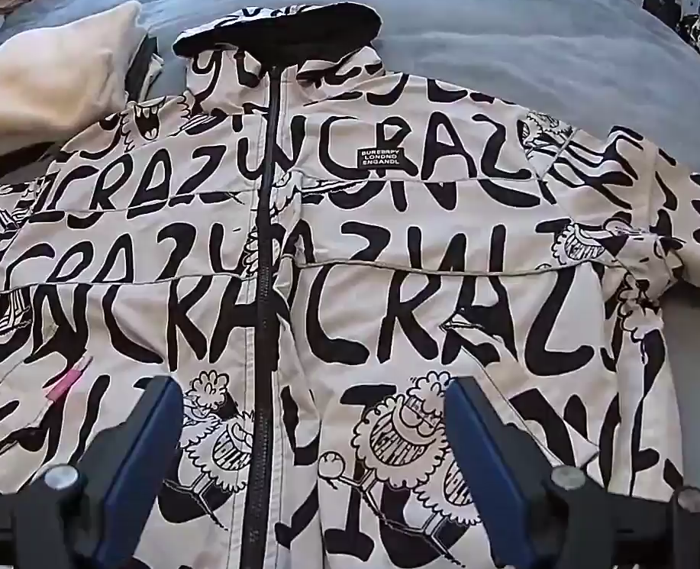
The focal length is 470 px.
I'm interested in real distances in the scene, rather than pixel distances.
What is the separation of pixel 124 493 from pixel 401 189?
1.209ft

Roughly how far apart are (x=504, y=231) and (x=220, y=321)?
9.19 inches

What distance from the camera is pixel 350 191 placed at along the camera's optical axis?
41.5 cm

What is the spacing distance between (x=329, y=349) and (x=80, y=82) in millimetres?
492

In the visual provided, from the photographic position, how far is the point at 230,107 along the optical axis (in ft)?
1.651

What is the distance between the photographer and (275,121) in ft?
1.605

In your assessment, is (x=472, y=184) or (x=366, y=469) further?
(x=472, y=184)

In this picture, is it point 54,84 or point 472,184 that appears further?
point 54,84

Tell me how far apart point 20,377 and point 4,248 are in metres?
0.165

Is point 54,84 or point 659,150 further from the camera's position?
point 54,84

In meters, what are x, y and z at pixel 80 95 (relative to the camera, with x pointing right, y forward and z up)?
(-0.345, 0.495, 0.243)

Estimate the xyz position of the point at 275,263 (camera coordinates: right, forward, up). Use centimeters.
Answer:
(-6.0, 37.4, 1.7)

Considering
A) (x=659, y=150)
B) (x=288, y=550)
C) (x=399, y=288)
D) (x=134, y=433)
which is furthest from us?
(x=659, y=150)

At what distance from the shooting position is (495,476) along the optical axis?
0.087m

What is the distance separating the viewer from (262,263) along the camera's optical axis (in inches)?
14.77

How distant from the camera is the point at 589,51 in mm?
552

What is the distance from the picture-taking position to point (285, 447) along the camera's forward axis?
27.6 cm

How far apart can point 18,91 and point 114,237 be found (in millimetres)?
336

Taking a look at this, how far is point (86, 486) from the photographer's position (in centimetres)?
7.2

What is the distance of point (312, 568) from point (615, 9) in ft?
2.999

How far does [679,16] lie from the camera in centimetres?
82.6

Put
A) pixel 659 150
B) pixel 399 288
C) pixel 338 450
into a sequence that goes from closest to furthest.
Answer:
pixel 338 450 → pixel 399 288 → pixel 659 150

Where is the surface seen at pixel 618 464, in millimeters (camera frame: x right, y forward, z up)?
(155, 222, -104)
